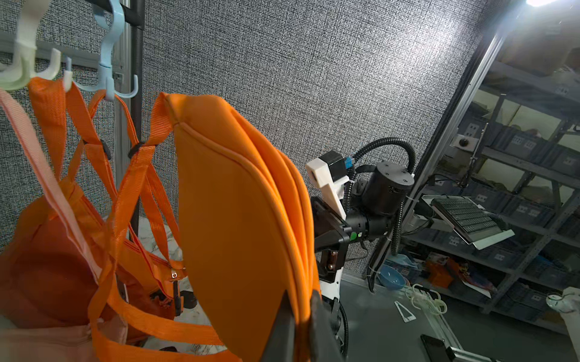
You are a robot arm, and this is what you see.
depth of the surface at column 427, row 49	57.2 centimetres
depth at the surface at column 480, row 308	201.5 centimetres
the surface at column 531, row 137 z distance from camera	146.9 centimetres
